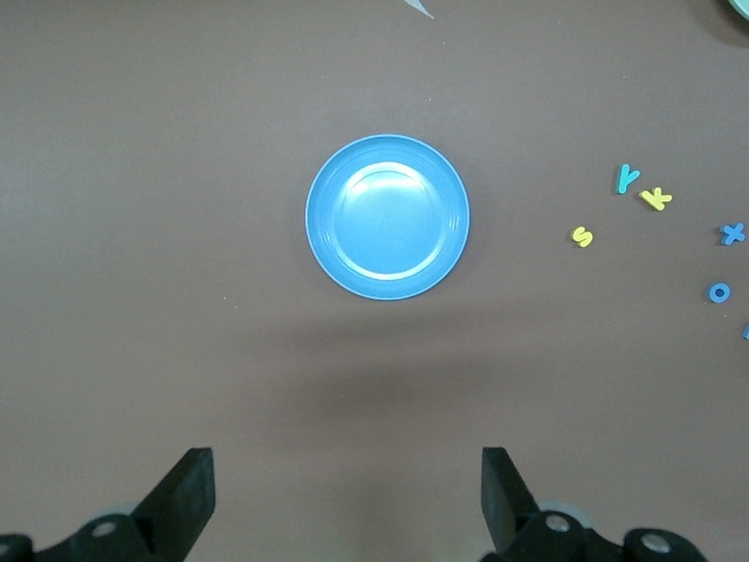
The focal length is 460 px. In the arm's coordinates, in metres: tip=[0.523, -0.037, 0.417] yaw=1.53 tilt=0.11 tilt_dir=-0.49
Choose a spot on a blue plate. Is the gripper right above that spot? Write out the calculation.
Blue plate: pixel (389, 213)
Where the gripper would land: (385, 273)
Error right in the picture ~ 0.005 m
Error up in the picture ~ 0.075 m
Picture right, in the arm's axes = (cos(yaw), sin(yaw)) = (cos(1.53), sin(1.53)) = (0.041, 0.999)
Picture up, in the arm's axes = (-sin(yaw), cos(yaw)) = (-0.999, 0.041)
Move = error right * picture right + error up * picture up = 0.005 * (0.041, 0.999) + 0.075 * (-0.999, 0.041) = (-0.075, 0.008) m
New position = tip + move = (0.523, -0.037) + (-0.075, 0.008) = (0.448, -0.029) m
Length of the move = sqrt((-0.075)**2 + 0.008**2) = 0.075 m
Lined up (within 0.02 m)? 0.075 >= 0.02, so no
